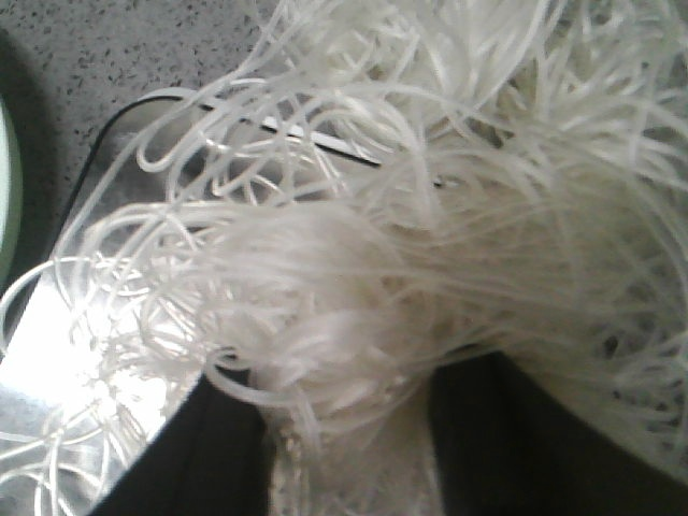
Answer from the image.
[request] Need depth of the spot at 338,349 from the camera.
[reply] approximately 10.6 cm
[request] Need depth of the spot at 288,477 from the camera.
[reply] approximately 10.3 cm
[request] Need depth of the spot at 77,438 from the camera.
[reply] approximately 16.6 cm
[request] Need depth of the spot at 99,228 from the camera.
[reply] approximately 16.6 cm
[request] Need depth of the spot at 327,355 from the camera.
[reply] approximately 10.6 cm
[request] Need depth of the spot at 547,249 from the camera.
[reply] approximately 13.2 cm
